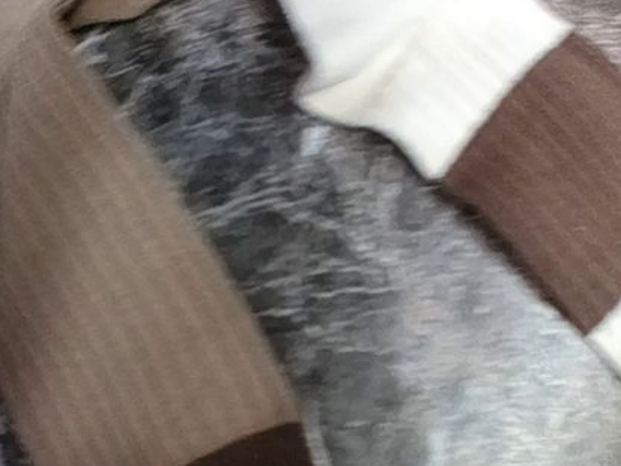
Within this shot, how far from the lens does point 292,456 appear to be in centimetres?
11.9

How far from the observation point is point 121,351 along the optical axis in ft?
0.412

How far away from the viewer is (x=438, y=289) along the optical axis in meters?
0.134

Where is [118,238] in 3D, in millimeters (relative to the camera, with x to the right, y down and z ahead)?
(-50, 1, 128)

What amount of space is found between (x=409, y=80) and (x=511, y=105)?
1.27 inches

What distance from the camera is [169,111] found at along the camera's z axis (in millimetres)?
142

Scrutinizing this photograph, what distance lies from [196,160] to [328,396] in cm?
7.3

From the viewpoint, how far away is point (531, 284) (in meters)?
0.135

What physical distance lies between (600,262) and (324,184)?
0.275 feet

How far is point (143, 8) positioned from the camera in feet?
0.486

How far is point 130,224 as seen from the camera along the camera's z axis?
0.129 meters

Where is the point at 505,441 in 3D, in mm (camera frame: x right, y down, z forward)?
(54, 56, 127)

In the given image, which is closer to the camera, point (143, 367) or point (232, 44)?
point (143, 367)

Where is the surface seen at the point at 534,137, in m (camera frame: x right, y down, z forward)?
(0.065, -0.027, 0.138)

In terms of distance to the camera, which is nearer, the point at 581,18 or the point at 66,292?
the point at 66,292

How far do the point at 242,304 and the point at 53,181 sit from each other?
0.062m

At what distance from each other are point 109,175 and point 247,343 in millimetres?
57

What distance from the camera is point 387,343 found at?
0.132 m

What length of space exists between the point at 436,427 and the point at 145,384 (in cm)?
7.7

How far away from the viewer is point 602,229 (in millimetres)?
136
